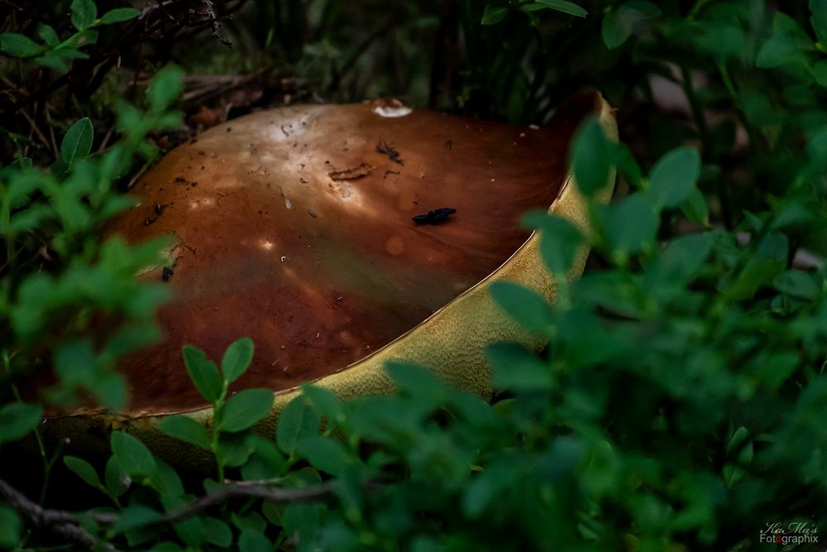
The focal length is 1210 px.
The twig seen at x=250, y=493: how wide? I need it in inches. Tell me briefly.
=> The twig seen at x=250, y=493 measures 0.2 inches across.
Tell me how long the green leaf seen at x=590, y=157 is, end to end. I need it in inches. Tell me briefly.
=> The estimate for the length of the green leaf seen at x=590, y=157 is 0.9 inches.
